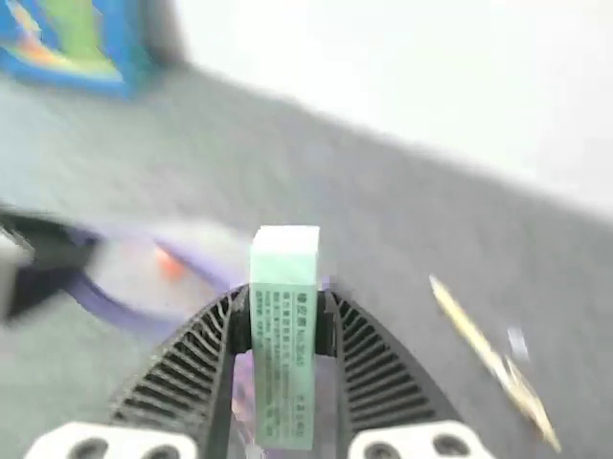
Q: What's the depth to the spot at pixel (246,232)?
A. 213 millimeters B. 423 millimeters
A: B.
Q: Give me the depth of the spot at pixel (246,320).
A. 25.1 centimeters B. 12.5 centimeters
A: B.
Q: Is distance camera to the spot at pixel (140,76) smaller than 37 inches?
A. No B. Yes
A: B.
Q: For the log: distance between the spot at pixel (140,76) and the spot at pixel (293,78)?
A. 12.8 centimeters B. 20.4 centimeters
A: B.
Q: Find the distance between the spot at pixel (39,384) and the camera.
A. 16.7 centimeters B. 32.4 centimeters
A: B.
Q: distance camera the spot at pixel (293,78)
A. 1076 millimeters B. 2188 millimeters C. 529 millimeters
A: C.
